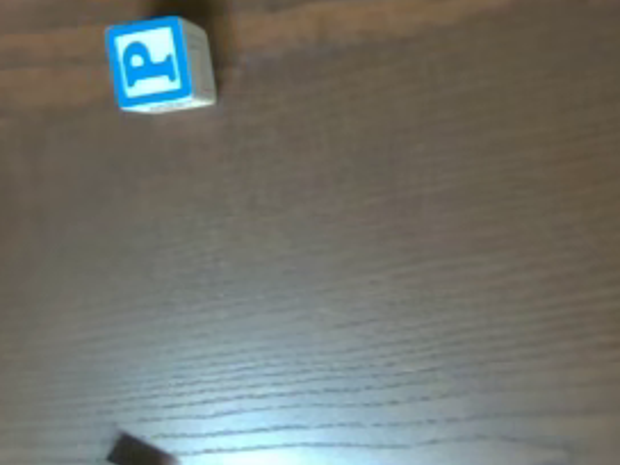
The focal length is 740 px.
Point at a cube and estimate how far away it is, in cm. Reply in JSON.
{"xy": [158, 51], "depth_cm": 27.1}
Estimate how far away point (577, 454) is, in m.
0.32
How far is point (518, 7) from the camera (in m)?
0.28
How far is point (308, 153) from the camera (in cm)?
30.3
